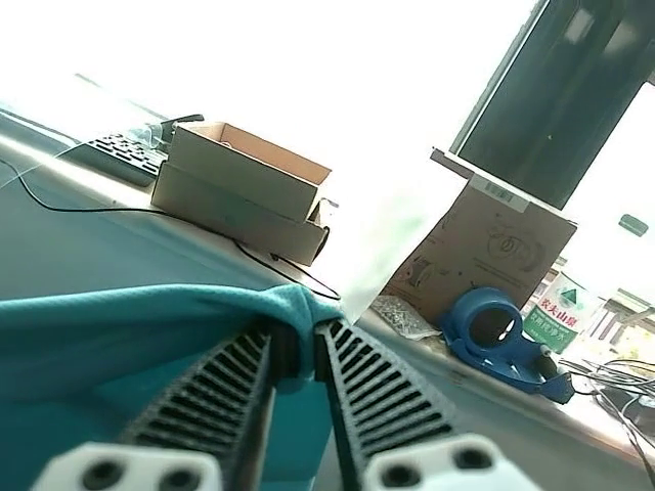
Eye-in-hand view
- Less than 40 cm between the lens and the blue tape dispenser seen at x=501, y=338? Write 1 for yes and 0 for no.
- 0
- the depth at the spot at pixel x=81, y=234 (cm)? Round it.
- Around 48 cm.
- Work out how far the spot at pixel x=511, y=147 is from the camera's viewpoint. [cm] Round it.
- Around 62 cm.
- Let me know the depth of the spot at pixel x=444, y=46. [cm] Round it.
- Around 68 cm.
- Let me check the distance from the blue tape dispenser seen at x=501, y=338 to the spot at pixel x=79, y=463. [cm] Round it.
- Around 55 cm.
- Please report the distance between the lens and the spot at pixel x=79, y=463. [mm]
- Around 71 mm.
